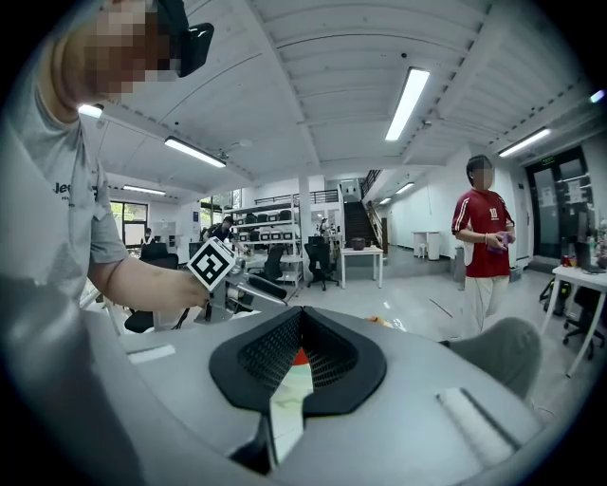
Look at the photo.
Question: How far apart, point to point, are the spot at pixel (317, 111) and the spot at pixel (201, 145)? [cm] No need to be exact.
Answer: 217 centimeters

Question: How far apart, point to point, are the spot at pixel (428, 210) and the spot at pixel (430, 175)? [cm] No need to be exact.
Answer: 104 centimeters

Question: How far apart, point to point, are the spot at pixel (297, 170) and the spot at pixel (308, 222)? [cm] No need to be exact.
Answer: 137 centimeters

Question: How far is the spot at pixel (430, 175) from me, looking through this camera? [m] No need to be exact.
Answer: 3.18 meters

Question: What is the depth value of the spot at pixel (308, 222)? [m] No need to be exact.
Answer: 3.46 meters

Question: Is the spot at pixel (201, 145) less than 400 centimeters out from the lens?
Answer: yes

